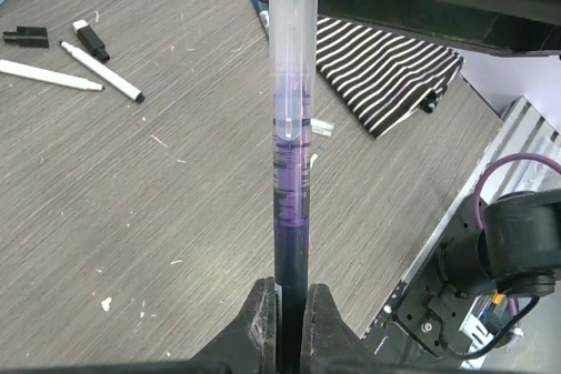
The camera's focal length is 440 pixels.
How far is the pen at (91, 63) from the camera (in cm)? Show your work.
True size ≈ 8.6 cm
Endpoints: (60, 41), (143, 100)
Apparent size = √((143 − 60)² + (100 − 41)²) = 102 px
Depth = focal length × true size ÷ apparent size = 440 × 8.6 ÷ 102 = 37.1 cm
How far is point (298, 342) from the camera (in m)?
0.129
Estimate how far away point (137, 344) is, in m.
0.343
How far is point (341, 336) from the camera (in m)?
0.098
